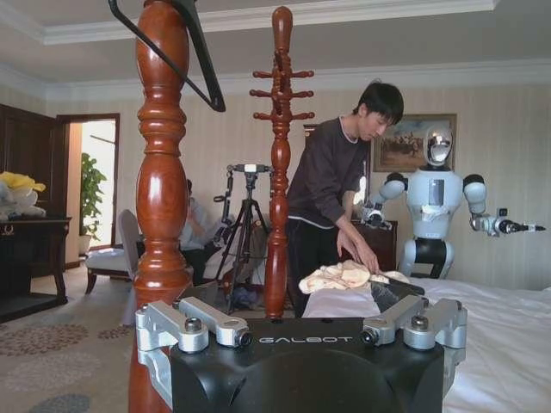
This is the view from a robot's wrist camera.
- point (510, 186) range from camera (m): 3.387
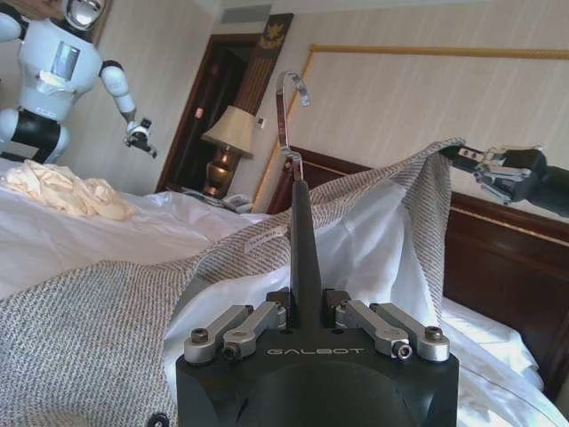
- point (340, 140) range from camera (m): 2.418
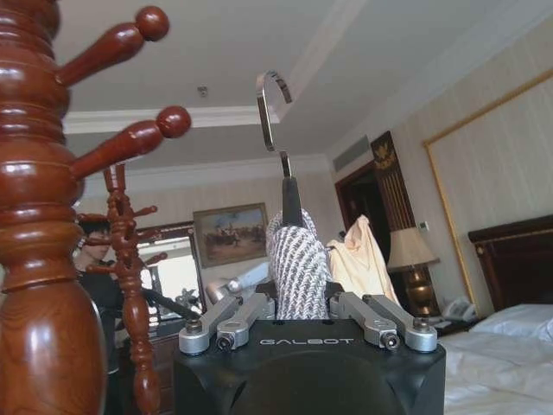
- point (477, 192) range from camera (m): 2.463
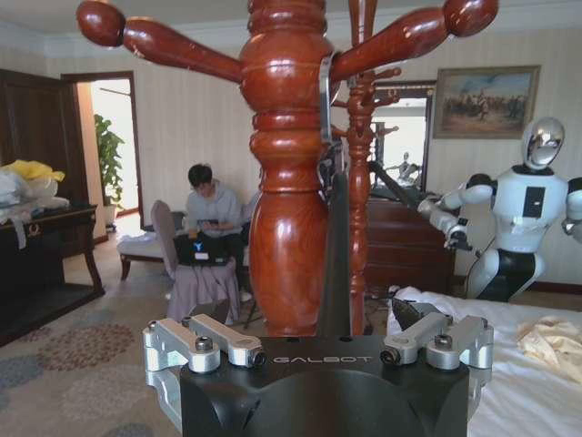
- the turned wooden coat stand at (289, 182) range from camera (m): 0.309
